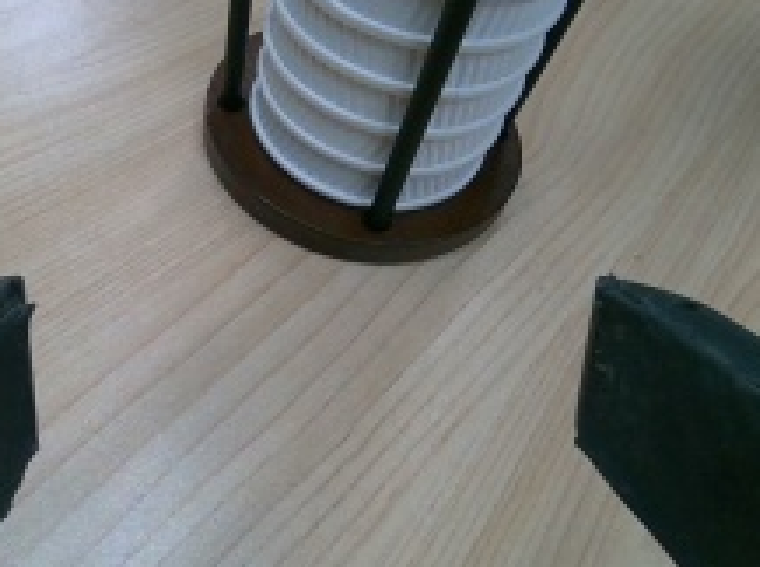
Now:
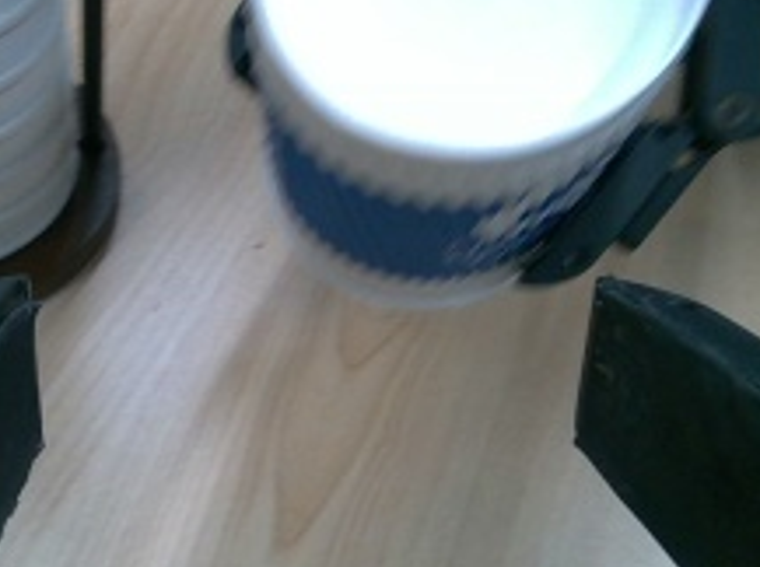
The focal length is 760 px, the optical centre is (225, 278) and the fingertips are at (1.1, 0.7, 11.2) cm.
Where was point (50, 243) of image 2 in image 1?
[463, 204]
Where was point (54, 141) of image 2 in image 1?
[506, 108]
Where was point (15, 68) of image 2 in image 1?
[533, 29]
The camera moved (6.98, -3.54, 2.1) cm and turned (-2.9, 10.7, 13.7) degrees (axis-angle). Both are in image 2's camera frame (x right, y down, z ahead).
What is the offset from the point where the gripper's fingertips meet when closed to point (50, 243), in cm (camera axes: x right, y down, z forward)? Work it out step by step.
In image 1: (463, 204)
Lens distortion: small
Corrected for the turn = (463, 204) rotated by (2.9, -10.7, -13.7) degrees = (289, 132)
Parallax in x = 289 - 50 = 239 px
Pixels from centre = 289 - 225 = 64 px
Depth = (focal length · move right - pixels from centre · move ahead) / parallax = (760 · 6.98 - 64 · 2.1) / 239 = (5304.8 - 134.4) / 239 = 5170.4 / 239 = 21.6 cm
Right of the camera = (x - centre x) · depth / focal length = (50 - 225) · 21.6 / 760 = -5.0 cm
Down from the camera = (y - centre y) · depth / focal length = (243 - 278) · 21.6 / 760 = -1.0 cm
Offset = (right, down, depth) - fingertips = (-5.0, -1.0, 21.6) - (1.1, 0.7, 11.2) = (-6.1, -1.7, 10.4) cm
Would the fingertips close on that exact spot? no
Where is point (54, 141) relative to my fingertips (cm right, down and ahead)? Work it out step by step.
In image 1: (506, 108)
Lens distortion: small
Corrected for the turn = (506, 108) rotated by (2.9, -10.7, -13.7) degrees = (307, 32)
Parallax in x = 307 - 54 = 253 px
Pixels from centre = 307 - 225 = 82 px
Depth = (focal length · move right - pixels from centre · move ahead) / parallax = (760 · 6.98 - 82 · 2.1) / 253 = (5304.8 - 172.2) / 253 = 5132.6 / 253 = 20.3 cm
Right of the camera = (x - centre x) · depth / focal length = (54 - 225) · 20.3 / 760 = -4.6 cm
Down from the camera = (y - centre y) · depth / focal length = (141 - 278) · 20.3 / 760 = -3.7 cm
Offset = (right, down, depth) - fingertips = (-4.6, -3.7, 20.3) - (1.1, 0.7, 11.2) = (-5.7, -4.4, 9.1) cm
Would the fingertips close on that exact spot? no
